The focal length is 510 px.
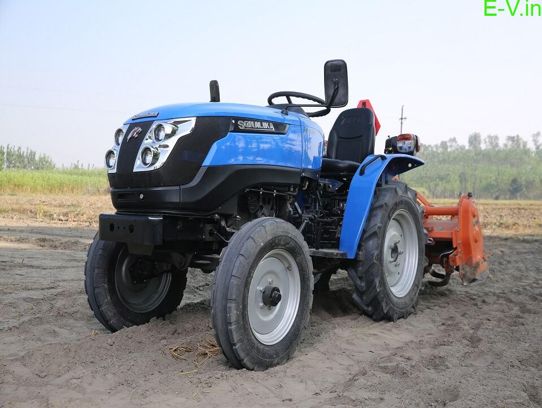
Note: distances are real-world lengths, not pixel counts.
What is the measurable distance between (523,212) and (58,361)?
18518 millimetres

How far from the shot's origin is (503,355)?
130 inches

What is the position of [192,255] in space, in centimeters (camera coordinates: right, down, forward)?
(-56, 37, 365)

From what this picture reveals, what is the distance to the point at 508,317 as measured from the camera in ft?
14.5

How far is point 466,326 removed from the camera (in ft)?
13.5

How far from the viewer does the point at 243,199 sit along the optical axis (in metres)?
3.61

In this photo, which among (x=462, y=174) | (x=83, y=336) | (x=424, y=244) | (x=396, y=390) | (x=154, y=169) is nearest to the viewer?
(x=396, y=390)

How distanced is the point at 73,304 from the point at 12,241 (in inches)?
185

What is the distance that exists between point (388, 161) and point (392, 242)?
731mm

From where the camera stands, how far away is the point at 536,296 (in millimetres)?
5238

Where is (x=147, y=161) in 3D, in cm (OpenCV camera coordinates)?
(-79, -27, 329)

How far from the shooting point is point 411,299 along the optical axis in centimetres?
459

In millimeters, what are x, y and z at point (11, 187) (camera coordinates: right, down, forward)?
(-9259, -594, 18312)

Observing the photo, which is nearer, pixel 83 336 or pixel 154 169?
pixel 154 169

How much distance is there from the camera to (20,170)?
20312 millimetres

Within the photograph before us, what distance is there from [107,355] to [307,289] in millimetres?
1385

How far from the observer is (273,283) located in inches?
134

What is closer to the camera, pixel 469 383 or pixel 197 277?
pixel 469 383

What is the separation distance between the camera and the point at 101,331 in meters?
4.04

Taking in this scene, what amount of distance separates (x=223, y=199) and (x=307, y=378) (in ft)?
3.98

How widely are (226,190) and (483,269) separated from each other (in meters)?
3.18

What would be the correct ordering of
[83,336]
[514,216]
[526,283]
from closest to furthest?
1. [83,336]
2. [526,283]
3. [514,216]

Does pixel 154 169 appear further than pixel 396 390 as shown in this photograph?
Yes
